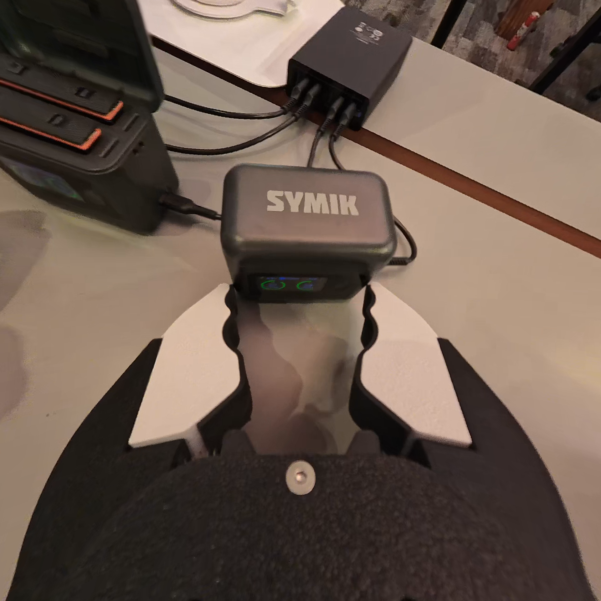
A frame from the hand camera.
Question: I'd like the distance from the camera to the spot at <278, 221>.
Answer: Approximately 3.9 inches.

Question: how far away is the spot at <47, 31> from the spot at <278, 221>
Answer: Approximately 5.6 inches.

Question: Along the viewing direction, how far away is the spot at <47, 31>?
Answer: Approximately 4.5 inches.

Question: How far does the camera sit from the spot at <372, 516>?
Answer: Approximately 1.7 inches.

